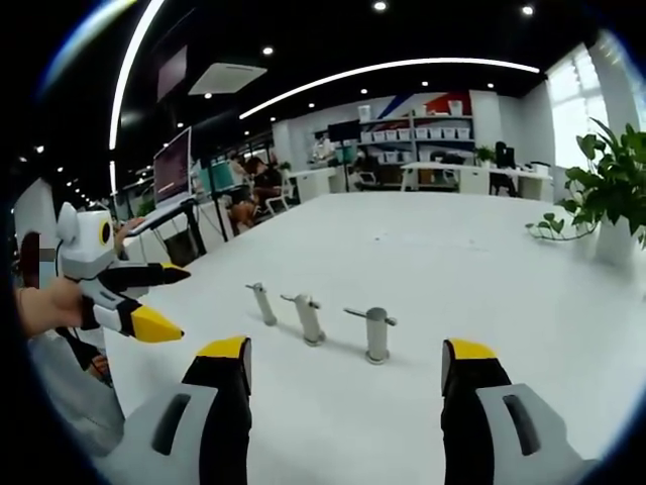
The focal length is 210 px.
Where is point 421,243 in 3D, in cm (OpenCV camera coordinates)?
(18.7, -0.8, 45.0)

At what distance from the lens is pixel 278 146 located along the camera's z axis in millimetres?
5655

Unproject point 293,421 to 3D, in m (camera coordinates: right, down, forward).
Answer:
(-0.040, 0.159, 0.143)

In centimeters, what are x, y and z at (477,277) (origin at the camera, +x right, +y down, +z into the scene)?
(23.5, 5.1, 29.9)

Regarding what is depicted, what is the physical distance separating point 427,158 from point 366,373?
5.193 meters

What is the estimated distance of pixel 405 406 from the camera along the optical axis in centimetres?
14.5

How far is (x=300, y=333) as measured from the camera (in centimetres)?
25.5

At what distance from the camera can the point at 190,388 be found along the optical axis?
0.071 meters

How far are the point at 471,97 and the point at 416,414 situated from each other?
5.726 meters

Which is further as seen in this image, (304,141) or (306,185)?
(304,141)

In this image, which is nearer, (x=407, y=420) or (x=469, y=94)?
(x=407, y=420)

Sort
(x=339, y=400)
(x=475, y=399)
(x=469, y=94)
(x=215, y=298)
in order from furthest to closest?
(x=469, y=94)
(x=215, y=298)
(x=339, y=400)
(x=475, y=399)

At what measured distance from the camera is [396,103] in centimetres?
444.0

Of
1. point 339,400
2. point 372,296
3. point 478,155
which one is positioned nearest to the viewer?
point 339,400

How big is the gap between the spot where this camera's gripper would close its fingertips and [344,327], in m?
0.137

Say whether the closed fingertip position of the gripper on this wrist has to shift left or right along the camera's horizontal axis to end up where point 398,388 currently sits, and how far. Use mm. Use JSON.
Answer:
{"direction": "right", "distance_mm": 54}

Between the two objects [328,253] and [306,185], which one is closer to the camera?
[328,253]

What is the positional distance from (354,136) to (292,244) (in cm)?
371.5

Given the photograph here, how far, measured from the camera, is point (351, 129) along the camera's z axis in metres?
3.579

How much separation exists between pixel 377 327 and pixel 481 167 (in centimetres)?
331.5

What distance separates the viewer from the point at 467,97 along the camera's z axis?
344.1cm

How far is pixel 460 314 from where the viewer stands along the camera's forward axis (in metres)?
0.237

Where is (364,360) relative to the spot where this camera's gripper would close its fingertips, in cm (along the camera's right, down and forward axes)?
(2.6, 6.0, 8.0)

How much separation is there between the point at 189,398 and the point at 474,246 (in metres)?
0.501

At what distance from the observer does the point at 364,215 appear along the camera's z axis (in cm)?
69.5

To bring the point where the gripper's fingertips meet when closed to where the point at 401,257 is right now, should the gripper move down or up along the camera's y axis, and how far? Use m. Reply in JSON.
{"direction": "up", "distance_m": 0.042}

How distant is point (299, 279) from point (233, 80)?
364.2 centimetres
